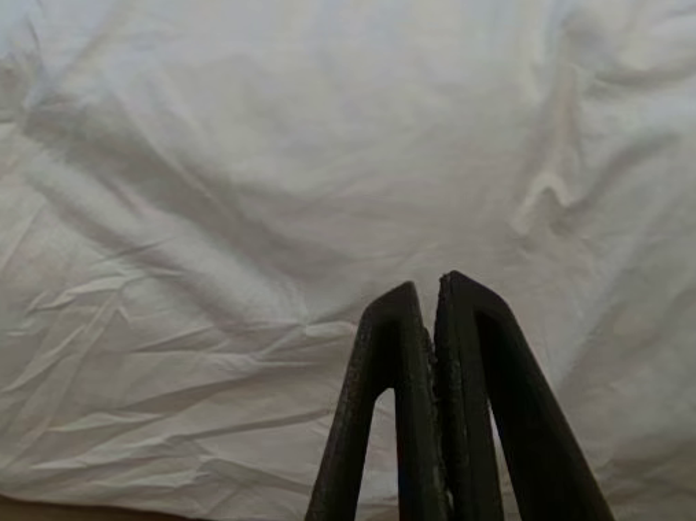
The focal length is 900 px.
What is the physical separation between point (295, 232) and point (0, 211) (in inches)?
7.09

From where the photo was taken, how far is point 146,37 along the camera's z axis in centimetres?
51.4

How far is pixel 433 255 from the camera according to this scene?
0.48 m

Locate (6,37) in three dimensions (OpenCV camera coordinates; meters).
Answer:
(-0.194, -0.125, 0.529)

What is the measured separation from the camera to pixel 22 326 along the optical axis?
0.55 m

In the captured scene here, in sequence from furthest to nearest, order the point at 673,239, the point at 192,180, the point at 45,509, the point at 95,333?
the point at 45,509 → the point at 95,333 → the point at 192,180 → the point at 673,239

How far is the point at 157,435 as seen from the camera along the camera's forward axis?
576 mm

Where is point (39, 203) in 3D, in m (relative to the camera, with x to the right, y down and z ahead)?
(-0.181, -0.032, 0.539)

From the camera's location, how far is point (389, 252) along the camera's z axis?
0.49m

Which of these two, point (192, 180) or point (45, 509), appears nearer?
point (192, 180)

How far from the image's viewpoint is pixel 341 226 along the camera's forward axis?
48.7 cm

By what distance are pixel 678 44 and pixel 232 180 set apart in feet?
0.78

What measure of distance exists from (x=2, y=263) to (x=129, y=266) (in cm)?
7.6

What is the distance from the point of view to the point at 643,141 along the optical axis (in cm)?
45.9

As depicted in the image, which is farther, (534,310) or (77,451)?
(77,451)

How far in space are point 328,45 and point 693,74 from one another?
18.5cm

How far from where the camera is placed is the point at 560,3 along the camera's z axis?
47.6cm

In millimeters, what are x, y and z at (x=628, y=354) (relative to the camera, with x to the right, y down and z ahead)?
(150, 51, 486)

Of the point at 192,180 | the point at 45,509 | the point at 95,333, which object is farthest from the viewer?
the point at 45,509

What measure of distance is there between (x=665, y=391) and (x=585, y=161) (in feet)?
0.44

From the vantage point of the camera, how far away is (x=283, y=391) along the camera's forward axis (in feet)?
1.78

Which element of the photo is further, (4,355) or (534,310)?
(4,355)
